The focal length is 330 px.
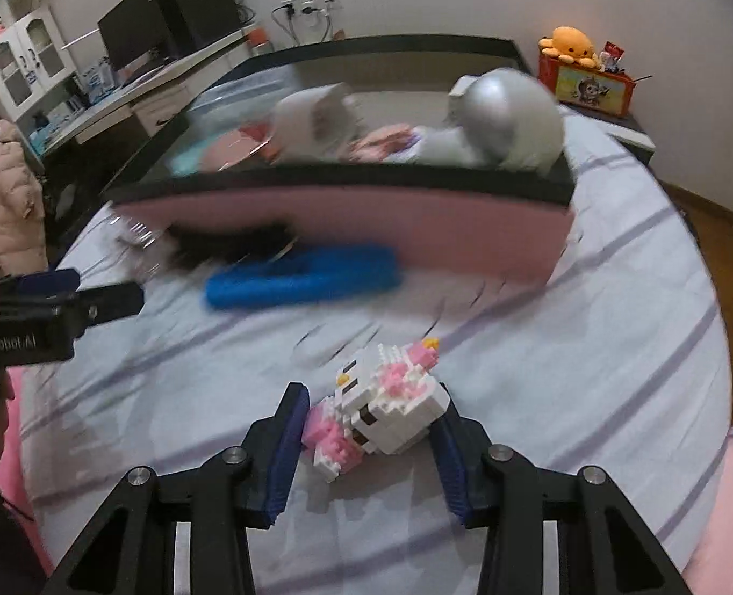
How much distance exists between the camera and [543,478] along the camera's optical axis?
0.217 feet

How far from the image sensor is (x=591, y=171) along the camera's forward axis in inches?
6.93

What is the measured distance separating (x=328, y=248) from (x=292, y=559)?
0.14 meters

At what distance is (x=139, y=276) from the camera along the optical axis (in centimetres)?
19.2

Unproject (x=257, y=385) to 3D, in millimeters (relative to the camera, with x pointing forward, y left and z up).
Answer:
(136, 48, -38)

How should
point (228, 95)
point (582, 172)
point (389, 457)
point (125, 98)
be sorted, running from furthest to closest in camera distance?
point (125, 98) → point (228, 95) → point (582, 172) → point (389, 457)

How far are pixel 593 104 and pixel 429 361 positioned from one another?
120.5cm

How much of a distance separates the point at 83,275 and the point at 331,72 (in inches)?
12.11

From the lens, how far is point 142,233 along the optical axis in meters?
0.18

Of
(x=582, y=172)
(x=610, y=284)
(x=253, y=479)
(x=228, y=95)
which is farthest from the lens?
(x=228, y=95)

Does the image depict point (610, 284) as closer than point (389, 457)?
No

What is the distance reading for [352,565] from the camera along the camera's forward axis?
88mm

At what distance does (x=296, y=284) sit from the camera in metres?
0.15

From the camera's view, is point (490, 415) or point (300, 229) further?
point (300, 229)

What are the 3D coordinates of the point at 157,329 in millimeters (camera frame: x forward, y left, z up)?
(163, 120, -18)

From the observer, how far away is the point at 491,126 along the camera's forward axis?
0.10 meters

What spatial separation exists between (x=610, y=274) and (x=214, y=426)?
7.97 inches

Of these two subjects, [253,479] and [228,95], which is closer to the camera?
[253,479]

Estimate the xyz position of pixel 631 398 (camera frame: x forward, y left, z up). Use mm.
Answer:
(101, -111, -41)

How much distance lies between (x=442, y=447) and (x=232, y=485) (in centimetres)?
5.9

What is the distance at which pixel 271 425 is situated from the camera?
3.55 inches

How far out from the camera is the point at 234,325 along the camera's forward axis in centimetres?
15.6

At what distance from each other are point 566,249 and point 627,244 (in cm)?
4.5
